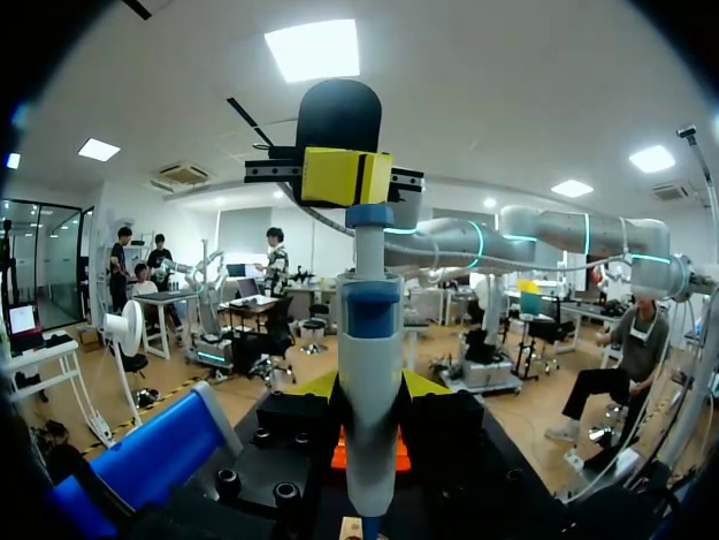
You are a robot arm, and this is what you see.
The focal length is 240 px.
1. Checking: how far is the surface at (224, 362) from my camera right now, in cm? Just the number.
214.4
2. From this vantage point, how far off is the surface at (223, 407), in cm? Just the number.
155.6
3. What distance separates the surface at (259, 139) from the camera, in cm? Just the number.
243.4
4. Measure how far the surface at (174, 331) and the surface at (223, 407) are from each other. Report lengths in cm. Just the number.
216.4
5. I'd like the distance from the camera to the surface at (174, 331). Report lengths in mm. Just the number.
2863
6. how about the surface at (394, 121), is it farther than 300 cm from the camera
No.
